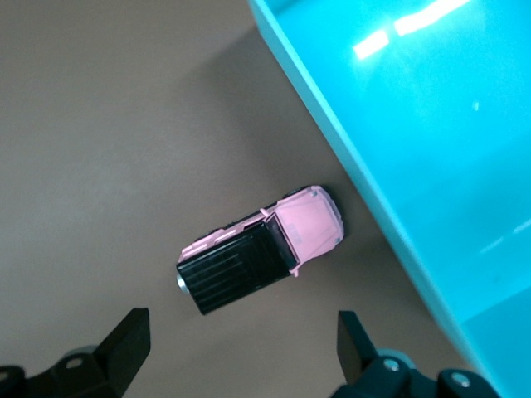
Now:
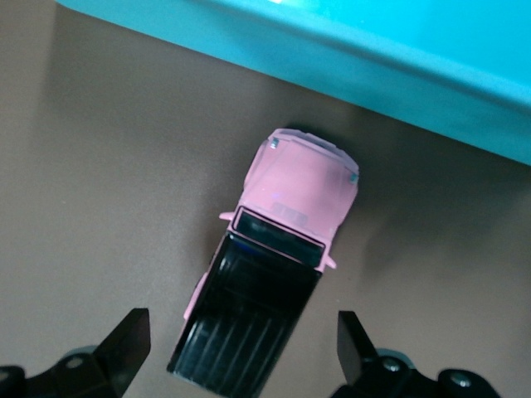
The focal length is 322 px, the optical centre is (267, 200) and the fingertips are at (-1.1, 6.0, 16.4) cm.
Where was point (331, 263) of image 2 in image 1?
[296, 273]
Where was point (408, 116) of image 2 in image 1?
[386, 237]
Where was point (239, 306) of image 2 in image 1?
[240, 260]
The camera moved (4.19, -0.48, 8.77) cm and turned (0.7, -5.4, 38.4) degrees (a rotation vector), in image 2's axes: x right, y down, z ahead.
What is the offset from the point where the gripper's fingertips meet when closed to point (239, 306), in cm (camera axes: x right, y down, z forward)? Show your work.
Same point in image 1: (240, 260)
Lens distortion: small
With the camera's turn undone = (240, 260) rotated by (-0.7, 5.4, -38.4) degrees = (313, 258)
Shift in x = 313 - 239 = 74 px
Pixels from centre = 313 - 267 = 46 px
Depth = (focal length * move right - pixels from centre * move ahead) / shift = (322 * 4.19 - 46 * 8.77) / 74 = (1349.18 - 403.42) / 74 = 945.76 / 74 = 12.8 cm
Right of the camera = (x - centre x) * depth / focal length = (239 - 267) * 12.8 / 322 = -1.1 cm
Down from the camera = (y - centre y) * depth / focal length = (306 - 200) * 12.8 / 322 = 4.2 cm
Offset = (right, down, depth) - fingertips = (-1.1, 4.2, 12.8) - (-1.1, 6.0, 16.4) = (0.0, -1.8, -3.6) cm
If I closed now, would that point be between the fingertips? no
